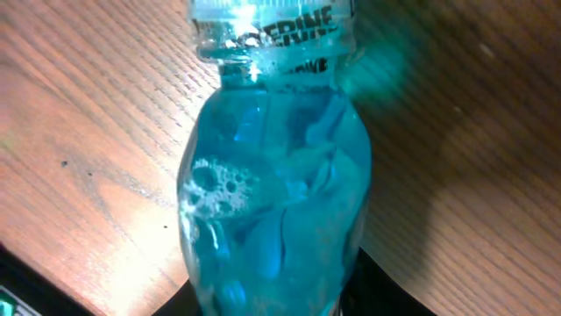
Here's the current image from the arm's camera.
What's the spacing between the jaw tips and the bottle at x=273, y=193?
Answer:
Around 3.9 cm, I'd say.
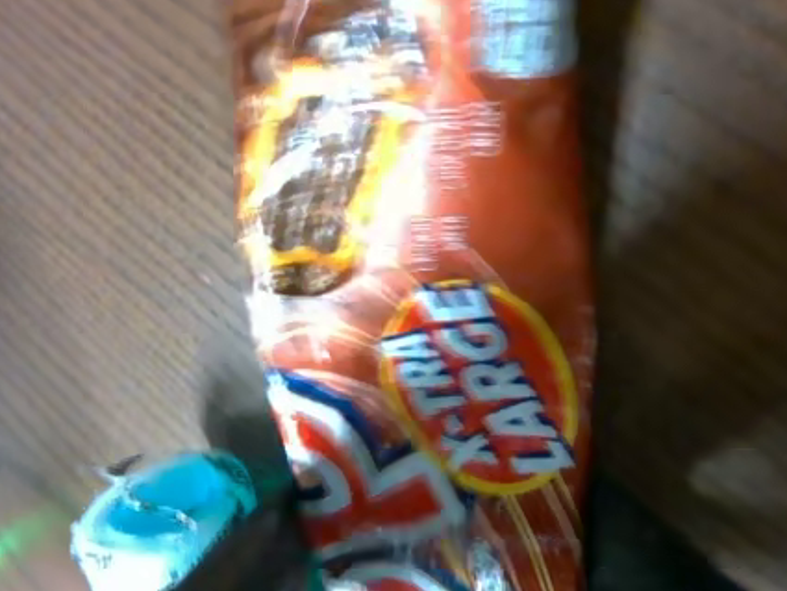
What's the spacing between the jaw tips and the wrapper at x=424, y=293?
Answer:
Around 4.4 cm, I'd say.
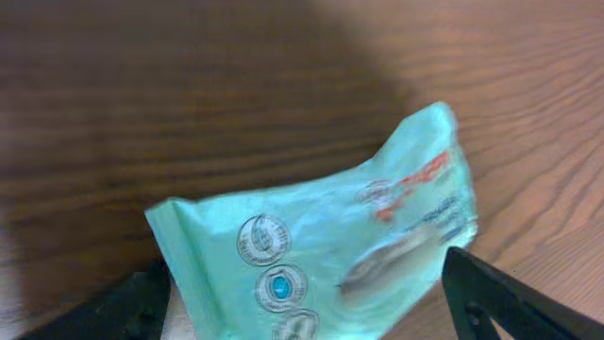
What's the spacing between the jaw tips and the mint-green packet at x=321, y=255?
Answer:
Around 1.1 cm, I'd say.
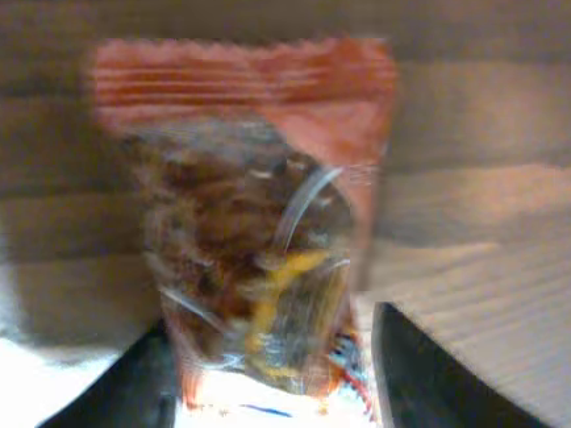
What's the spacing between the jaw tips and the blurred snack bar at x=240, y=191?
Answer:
Around 4.0 cm, I'd say.
